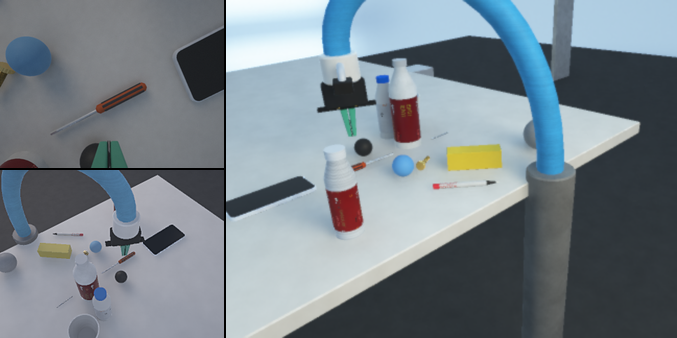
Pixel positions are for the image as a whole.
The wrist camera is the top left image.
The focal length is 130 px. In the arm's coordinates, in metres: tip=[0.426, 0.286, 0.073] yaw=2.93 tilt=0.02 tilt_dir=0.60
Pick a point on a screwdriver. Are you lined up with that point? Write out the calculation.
Screwdriver: at (109, 104)
Where the gripper would land: (109, 115)
Error right in the picture ≈ 0.001 m
Error up in the picture ≈ 0.021 m
Picture right, in the arm's axes = (cos(yaw), sin(yaw)) = (cos(2.93), sin(2.93)) = (-0.978, 0.210)
Picture up, in the arm's axes = (-sin(yaw), cos(yaw)) = (-0.210, -0.978)
Move = error right · picture right + error up · picture up = 0.001 · (-0.978, 0.210) + 0.021 · (-0.210, -0.978) = (-0.005, -0.020) m
Target = tip + move = (0.426, 0.286) + (-0.005, -0.020) = (0.421, 0.266) m
Length of the move = √((-0.005)² + (-0.020)²) = 0.021 m
Lined up (within 0.02 m)? 0.021 ≥ 0.02, so no
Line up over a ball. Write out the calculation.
Ball: at (89, 156)
Where the gripper would land: (109, 115)
Error right in the picture ≈ -0.023 m
Error up in the picture ≈ -0.037 m
Picture right, in the arm's axes = (cos(yaw), sin(yaw)) = (cos(2.93), sin(2.93)) = (-0.978, 0.210)
Picture up, in the arm's axes = (-sin(yaw), cos(yaw)) = (-0.210, -0.978)
Move = error right · picture right + error up · picture up = -0.023 · (-0.978, 0.210) + (-0.037) · (-0.210, -0.978) = (0.030, 0.031) m
Target = tip + move = (0.426, 0.286) + (0.030, 0.031) = (0.456, 0.317) m
Length of the move = √(0.030² + 0.031²) = 0.043 m
Already lined up (within 0.02 m)? 0.043 ≥ 0.02, so no
